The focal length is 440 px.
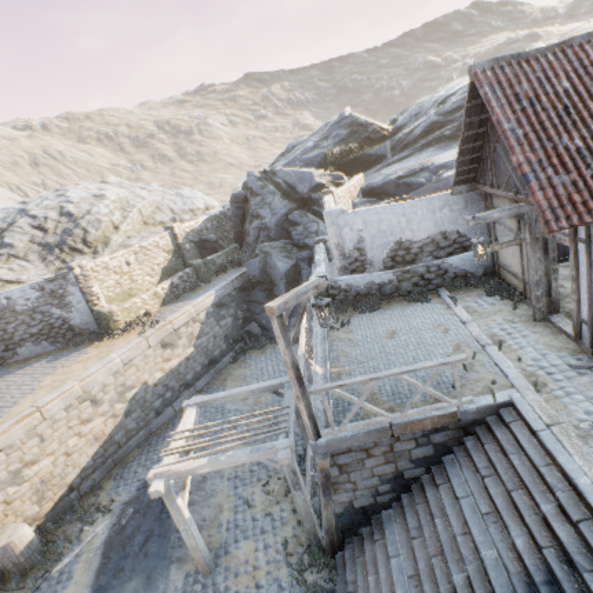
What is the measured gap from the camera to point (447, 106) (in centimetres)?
2573

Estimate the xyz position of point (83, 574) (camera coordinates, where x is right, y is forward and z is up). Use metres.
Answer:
(-5.51, 11.68, -7.25)

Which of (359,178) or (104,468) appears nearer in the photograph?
(104,468)

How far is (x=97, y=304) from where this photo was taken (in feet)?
64.7

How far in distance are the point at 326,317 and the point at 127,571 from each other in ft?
28.1

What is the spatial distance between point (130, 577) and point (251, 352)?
11.9m

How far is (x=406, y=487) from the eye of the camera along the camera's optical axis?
9.06m

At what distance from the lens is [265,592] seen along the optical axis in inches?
376

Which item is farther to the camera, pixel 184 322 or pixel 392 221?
pixel 184 322

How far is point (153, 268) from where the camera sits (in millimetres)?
22744

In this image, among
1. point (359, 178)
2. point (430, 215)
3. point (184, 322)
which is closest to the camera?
point (430, 215)

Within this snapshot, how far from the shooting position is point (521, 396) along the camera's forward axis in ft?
26.5

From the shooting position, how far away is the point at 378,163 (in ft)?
90.4

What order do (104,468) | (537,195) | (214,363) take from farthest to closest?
(214,363) > (104,468) > (537,195)

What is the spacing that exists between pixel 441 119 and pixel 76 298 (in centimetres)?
2152

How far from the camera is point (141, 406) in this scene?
17.3m

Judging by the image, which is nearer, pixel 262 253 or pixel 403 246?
pixel 403 246

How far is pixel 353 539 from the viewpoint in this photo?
9.48m

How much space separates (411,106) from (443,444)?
101 feet

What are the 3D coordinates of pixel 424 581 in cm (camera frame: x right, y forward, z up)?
(220, 722, -488)

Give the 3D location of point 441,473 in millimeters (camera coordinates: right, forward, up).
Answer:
(2959, 8576, -3583)

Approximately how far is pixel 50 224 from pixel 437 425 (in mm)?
26807

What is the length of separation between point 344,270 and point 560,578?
1091 centimetres
